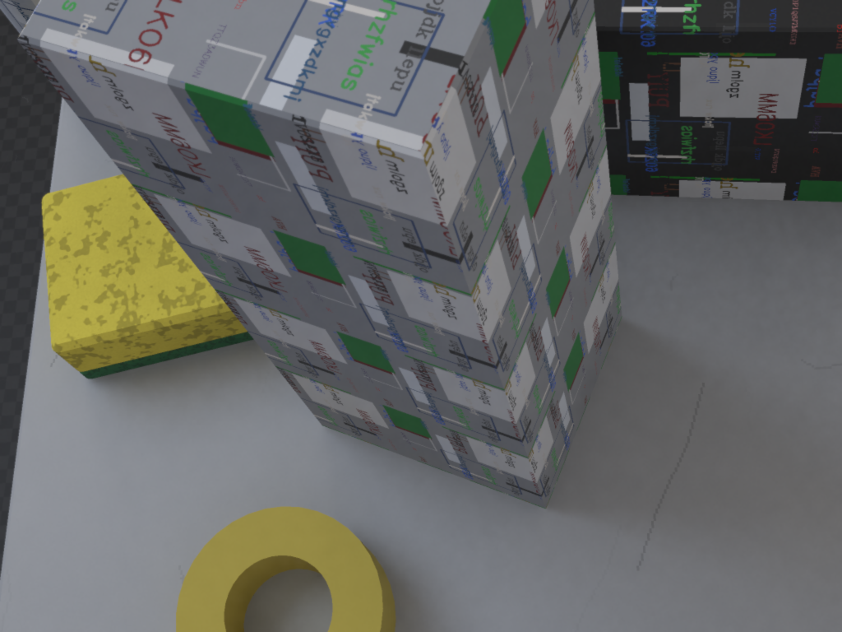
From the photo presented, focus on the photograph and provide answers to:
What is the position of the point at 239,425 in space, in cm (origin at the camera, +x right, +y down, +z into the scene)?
(-5.8, 3.5, 41.4)

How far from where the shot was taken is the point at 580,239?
0.315 meters

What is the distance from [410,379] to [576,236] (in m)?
0.053

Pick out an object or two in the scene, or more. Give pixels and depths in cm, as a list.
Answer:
- box (377, 202): 21.8 cm

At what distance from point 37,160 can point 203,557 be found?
4.326 feet

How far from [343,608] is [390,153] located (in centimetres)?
20.0

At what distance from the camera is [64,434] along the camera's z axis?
0.424 m

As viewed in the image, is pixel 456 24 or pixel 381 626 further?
pixel 381 626

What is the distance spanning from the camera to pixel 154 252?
1.353 feet

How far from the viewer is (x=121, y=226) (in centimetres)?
41.8

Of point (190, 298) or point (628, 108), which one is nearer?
point (628, 108)

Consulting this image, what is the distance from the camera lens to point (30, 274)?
154.2 centimetres

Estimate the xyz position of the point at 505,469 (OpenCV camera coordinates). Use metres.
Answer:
(0.023, 0.043, 0.360)

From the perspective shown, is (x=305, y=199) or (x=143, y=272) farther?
(x=143, y=272)

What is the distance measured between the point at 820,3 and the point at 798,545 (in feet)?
0.492

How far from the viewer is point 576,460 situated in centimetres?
39.0

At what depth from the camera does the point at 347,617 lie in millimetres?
365

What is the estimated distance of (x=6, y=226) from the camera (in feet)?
5.165
